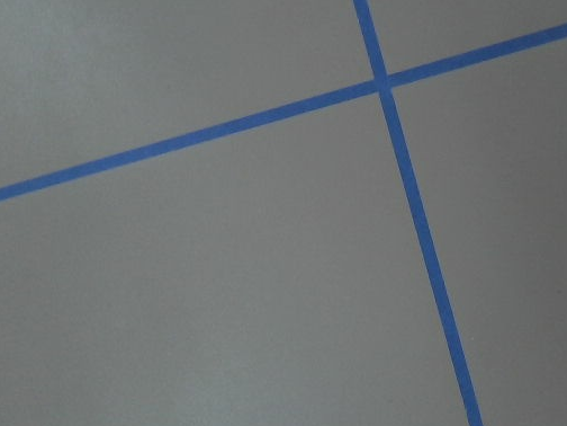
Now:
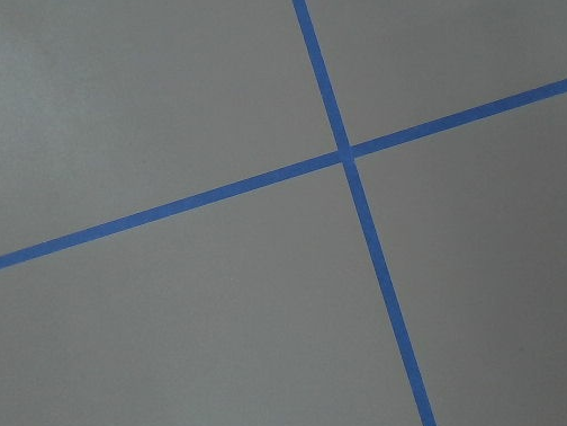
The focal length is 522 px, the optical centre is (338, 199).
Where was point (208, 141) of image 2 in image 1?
[236, 66]
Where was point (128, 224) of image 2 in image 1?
[153, 153]
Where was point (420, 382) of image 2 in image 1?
[451, 321]
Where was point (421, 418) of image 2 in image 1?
[451, 356]
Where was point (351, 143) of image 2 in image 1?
[388, 72]
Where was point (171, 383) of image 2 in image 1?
[198, 315]
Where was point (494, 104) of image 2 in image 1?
[545, 31]
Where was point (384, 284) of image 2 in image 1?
[418, 221]
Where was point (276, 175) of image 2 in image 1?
[307, 104]
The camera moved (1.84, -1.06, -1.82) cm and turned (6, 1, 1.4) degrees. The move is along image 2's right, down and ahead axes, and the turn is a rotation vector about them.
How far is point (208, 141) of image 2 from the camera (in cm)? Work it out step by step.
Match in image 1: (236, 66)
Lens distortion: small
Without the rotation = (236, 66) rotated by (-6, -1, -1.4) degrees = (226, 125)
Disparity in x = 226 - 208 = 18 px
Pixels from centre = 226 - 338 = -112 px
Depth = (focal length * move right - pixels from centre * move ahead) / disparity = (522 * 1.84 - (-112) * (-1.82)) / 18 = (960.48 - 203.84) / 18 = 756.64 / 18 = 42.0 cm
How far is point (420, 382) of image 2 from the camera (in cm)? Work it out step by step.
Match in image 1: (451, 321)
Lens distortion: small
Without the rotation = (451, 321) rotated by (-6, -1, -1.4) degrees = (448, 377)
Disparity in x = 448 - 420 = 28 px
Pixels from centre = 448 - 338 = 110 px
Depth = (focal length * move right - pixels from centre * move ahead) / disparity = (522 * 1.84 - 110 * (-1.82)) / 28 = (960.48 - (-200.2)) / 28 = 1160.68 / 28 = 41.5 cm
